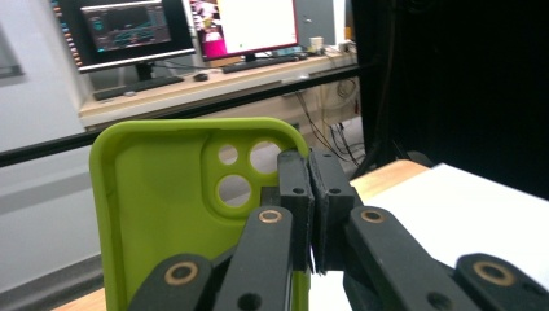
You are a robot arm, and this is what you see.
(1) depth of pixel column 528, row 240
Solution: 0.39 m
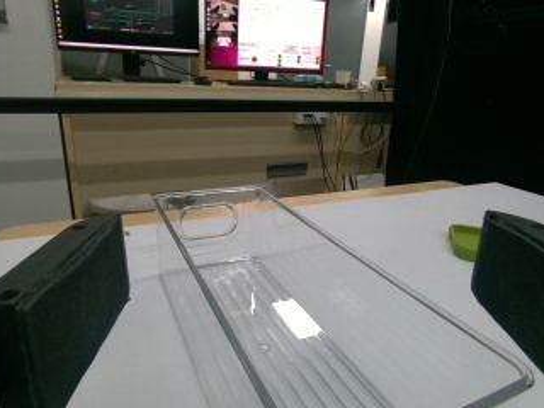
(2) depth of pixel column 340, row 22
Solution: 3.82 m
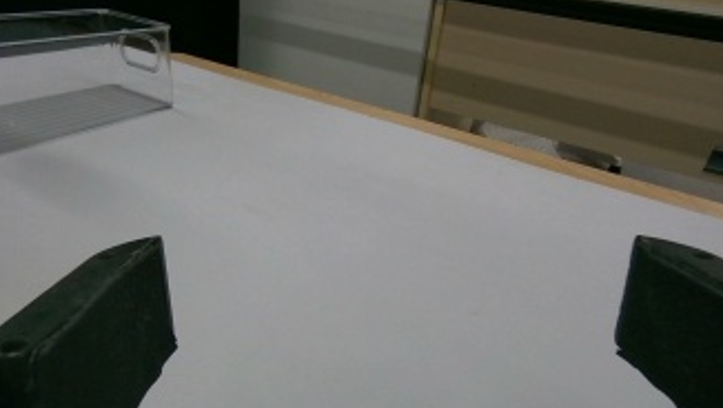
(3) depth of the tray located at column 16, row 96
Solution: 0.34 m
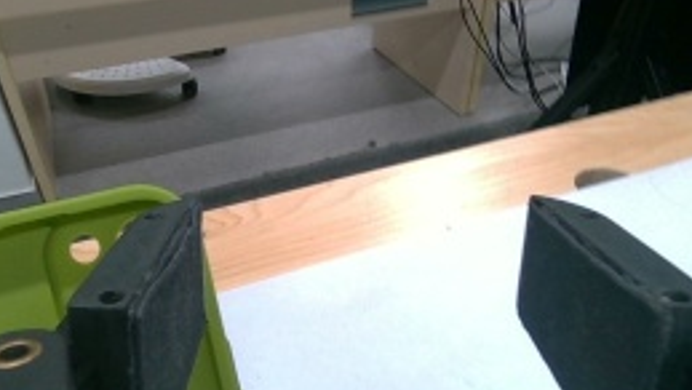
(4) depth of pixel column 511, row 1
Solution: 1.60 m
